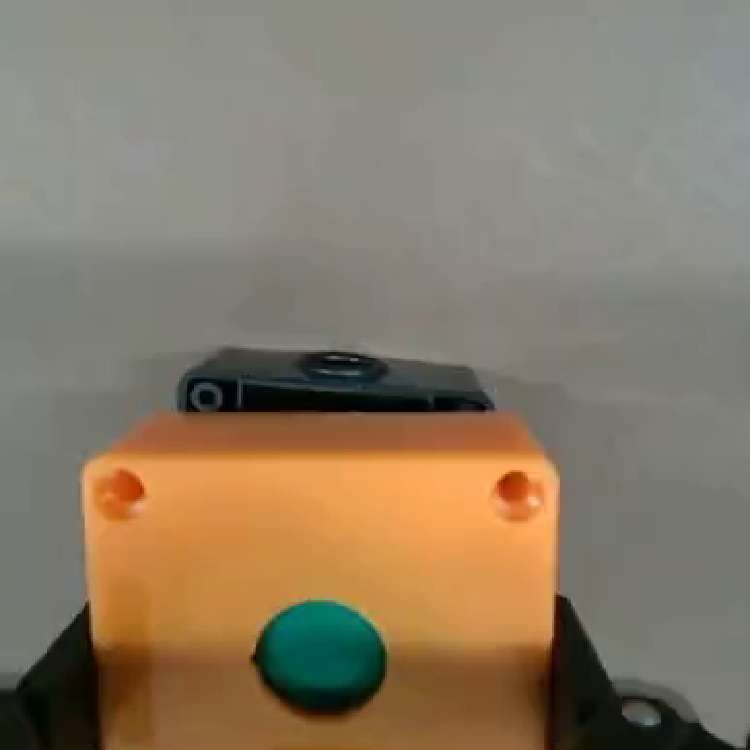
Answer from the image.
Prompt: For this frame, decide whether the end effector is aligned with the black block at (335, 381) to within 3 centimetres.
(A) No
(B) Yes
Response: (A) No

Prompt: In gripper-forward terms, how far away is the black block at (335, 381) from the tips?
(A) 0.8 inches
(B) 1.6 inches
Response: (A) 0.8 inches

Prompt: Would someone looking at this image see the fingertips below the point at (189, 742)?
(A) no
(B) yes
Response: (A) no

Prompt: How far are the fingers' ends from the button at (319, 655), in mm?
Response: 30 millimetres

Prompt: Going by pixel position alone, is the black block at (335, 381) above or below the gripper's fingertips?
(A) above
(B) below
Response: (A) above

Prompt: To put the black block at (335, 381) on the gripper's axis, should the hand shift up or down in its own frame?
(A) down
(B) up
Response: (B) up

